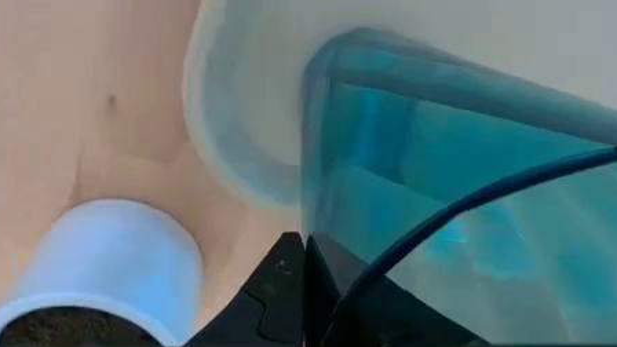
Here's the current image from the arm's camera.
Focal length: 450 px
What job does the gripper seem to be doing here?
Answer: It seems to be handling a teal see-through container over or near a whitish tub, perhaps picking it up or putting it down.
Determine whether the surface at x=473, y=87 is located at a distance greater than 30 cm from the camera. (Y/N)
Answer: N
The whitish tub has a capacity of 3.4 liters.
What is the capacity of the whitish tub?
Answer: The whitish tub has a capacity of 3.4 liters.
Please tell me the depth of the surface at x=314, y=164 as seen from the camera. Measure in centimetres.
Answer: approx. 23.0 cm
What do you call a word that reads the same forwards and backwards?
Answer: A palindrome
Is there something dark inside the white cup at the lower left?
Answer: Yes, dark brown material is visible inside it.
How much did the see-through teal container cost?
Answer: Can't tell from the photo
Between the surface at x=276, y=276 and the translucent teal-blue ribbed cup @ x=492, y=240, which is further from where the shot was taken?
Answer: the translucent teal-blue ribbed cup @ x=492, y=240
